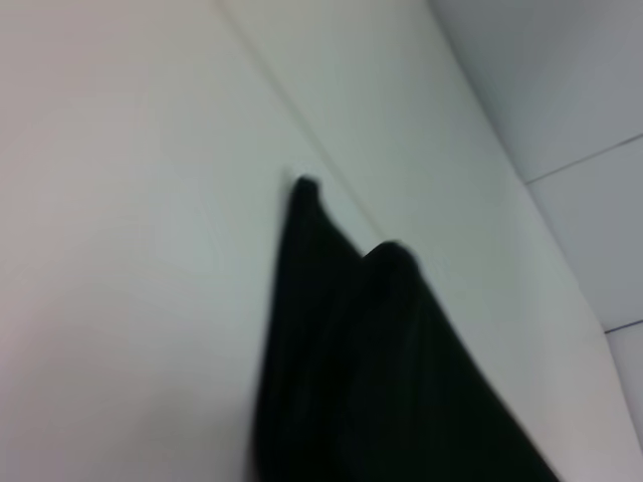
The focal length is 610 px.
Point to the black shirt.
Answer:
(372,373)

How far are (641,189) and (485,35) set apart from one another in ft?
1.213

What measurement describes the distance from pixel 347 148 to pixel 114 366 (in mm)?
243

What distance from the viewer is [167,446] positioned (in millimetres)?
171

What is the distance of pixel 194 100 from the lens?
0.248 metres

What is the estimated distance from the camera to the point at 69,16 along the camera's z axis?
20.1cm

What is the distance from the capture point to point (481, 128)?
836 mm

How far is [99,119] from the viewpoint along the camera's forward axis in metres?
0.196

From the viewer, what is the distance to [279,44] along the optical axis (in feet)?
1.129

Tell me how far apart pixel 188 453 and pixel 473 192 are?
0.523 metres

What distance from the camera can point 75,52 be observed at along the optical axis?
0.648 feet

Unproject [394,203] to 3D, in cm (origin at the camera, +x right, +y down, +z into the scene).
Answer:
(5.4, -2.9, 41.7)

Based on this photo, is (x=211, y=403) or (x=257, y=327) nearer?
(x=211, y=403)

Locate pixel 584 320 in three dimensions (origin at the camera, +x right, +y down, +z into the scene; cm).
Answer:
(43.3, 12.1, 99.1)

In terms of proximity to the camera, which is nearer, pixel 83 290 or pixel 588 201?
pixel 83 290

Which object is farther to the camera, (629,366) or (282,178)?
(629,366)

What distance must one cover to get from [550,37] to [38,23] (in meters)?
0.790

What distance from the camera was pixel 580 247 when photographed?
1.061 m
